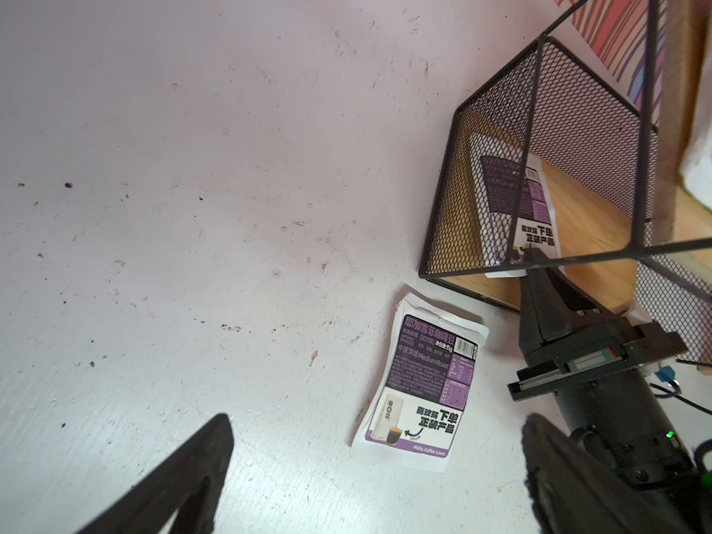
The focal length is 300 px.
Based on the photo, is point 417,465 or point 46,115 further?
point 417,465

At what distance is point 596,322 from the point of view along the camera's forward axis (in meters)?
0.206

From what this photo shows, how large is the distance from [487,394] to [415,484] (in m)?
0.099

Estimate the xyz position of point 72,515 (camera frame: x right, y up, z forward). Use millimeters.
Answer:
(-155, -127, 175)

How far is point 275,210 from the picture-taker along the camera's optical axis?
0.221 metres

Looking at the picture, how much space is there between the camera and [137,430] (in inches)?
7.37

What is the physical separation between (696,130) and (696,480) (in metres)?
0.186

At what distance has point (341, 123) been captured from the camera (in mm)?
242

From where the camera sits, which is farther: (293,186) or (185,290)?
(293,186)

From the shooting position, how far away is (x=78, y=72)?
0.188m

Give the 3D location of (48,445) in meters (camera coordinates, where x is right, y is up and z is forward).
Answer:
(-0.166, -0.090, 0.174)

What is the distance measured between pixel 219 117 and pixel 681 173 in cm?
25.1

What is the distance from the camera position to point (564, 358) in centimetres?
20.6

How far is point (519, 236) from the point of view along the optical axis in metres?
0.255

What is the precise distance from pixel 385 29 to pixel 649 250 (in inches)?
10.31

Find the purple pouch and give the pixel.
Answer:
(527, 202)

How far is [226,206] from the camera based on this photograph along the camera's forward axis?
0.690ft
